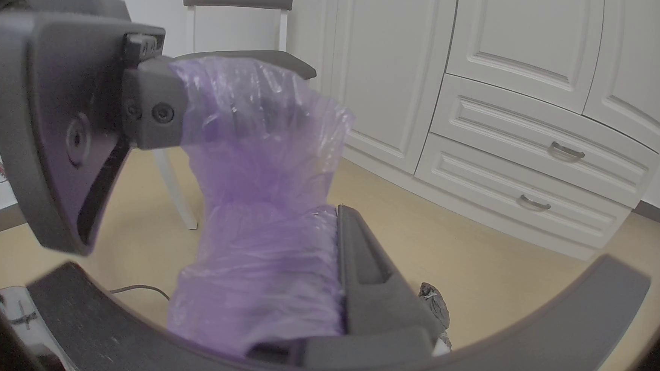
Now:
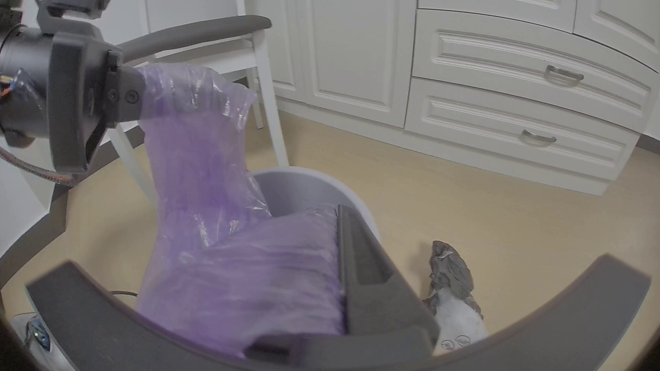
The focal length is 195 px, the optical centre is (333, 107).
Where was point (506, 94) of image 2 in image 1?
[510, 161]
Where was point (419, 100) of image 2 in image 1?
[432, 153]
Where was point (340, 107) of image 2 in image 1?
[358, 145]
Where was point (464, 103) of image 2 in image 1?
[471, 163]
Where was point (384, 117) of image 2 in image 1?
[397, 162]
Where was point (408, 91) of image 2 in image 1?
[423, 143]
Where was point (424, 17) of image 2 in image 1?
[449, 81]
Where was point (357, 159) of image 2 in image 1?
[366, 195]
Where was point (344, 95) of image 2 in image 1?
[363, 134]
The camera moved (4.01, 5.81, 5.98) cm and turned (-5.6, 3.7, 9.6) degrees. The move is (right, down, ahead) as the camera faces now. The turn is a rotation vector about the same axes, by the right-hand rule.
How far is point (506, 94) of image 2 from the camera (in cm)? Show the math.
In image 1: (510, 161)
Lens distortion: too large to triangulate
Estimated depth ≈ 39.6 cm
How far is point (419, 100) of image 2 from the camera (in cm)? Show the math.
In image 1: (432, 153)
Lens distortion: too large to triangulate
Estimated depth ≈ 54.1 cm
